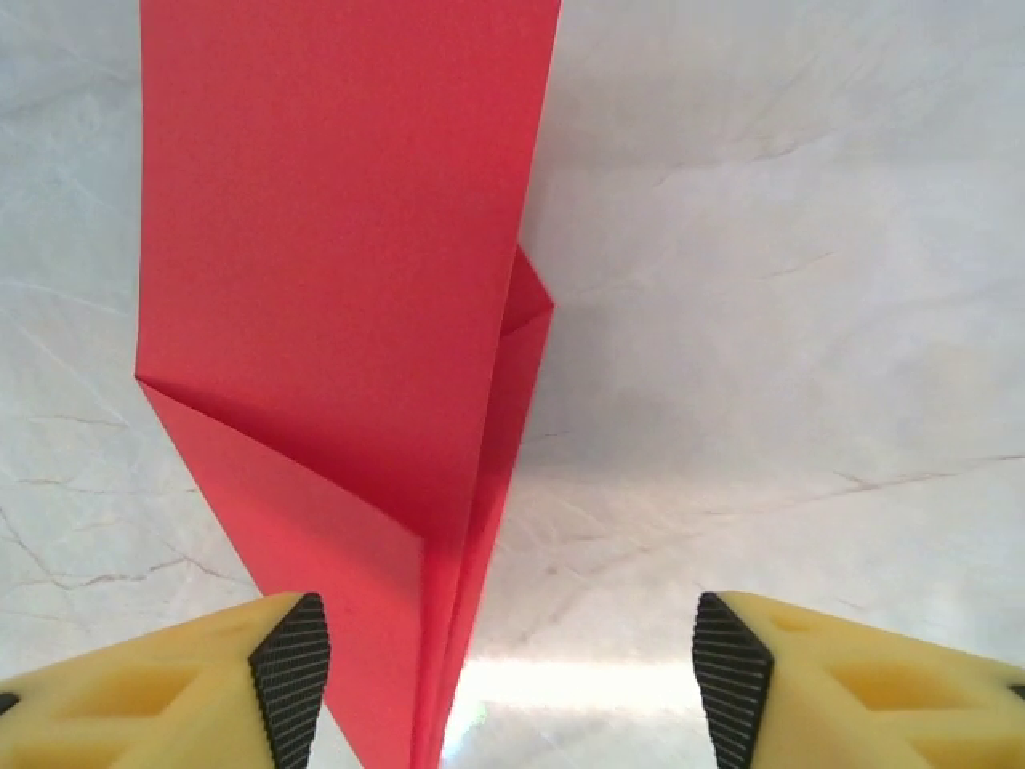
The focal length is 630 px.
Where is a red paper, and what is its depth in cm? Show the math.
Position in the image: (346, 313)
Edges: (141, 380), (532, 385)
Apparent size = √((532 − 141)² + (385 − 380)²) = 391 px
Real size ≈ 9.8 cm
Depth = focal length × real size ÷ apparent size = 630 × 9.8 ÷ 391 = 15.8 cm
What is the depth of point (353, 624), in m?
0.150
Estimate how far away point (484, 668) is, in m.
0.154
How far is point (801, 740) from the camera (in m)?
0.062
